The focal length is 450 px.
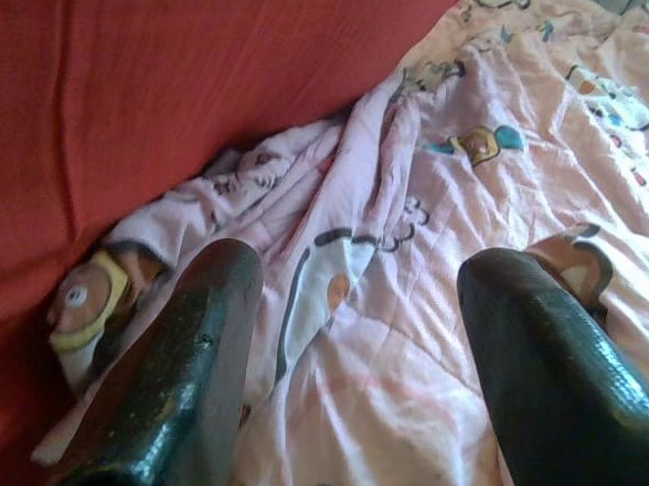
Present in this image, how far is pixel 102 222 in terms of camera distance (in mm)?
263

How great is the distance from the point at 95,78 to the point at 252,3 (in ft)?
0.292

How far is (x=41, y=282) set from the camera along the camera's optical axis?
24.8 centimetres

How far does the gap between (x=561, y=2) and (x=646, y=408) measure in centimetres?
127.2

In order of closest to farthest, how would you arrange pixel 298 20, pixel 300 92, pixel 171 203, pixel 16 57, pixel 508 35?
pixel 16 57
pixel 298 20
pixel 171 203
pixel 300 92
pixel 508 35

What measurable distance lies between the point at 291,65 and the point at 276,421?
0.270m

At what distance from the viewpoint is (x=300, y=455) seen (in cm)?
34.1

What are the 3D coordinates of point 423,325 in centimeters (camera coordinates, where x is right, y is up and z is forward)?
(8.9, -7.6, 40.7)

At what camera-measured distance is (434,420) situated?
1.150 feet

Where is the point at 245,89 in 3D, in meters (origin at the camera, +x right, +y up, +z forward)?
(-0.054, 0.104, 0.302)

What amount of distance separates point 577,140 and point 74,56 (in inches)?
28.46

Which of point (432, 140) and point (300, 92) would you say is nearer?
point (300, 92)

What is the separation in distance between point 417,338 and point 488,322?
320 millimetres

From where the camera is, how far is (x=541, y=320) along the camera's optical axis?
0.070 meters

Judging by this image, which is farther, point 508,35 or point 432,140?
point 508,35

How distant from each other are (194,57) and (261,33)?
5.3 cm

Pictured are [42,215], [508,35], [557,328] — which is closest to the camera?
[557,328]

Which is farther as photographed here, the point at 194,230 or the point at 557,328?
the point at 194,230

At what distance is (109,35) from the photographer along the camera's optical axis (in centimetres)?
15.2

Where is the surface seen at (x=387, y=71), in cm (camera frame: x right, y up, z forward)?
(8.5, 23.4, 60.4)

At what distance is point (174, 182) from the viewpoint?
33.6 centimetres

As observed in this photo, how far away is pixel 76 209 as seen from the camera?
21.9 centimetres

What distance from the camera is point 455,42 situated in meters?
0.850
